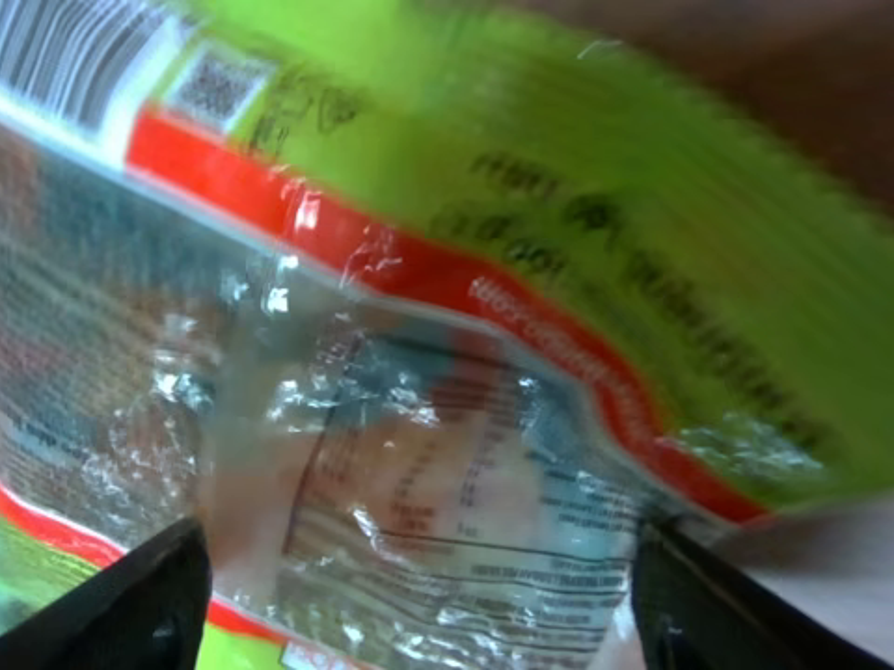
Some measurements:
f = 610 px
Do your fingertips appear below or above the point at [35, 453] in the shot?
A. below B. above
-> A. below
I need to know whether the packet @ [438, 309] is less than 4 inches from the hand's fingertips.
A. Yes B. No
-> A. Yes
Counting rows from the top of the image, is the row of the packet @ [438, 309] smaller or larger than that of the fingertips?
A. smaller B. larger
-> A. smaller
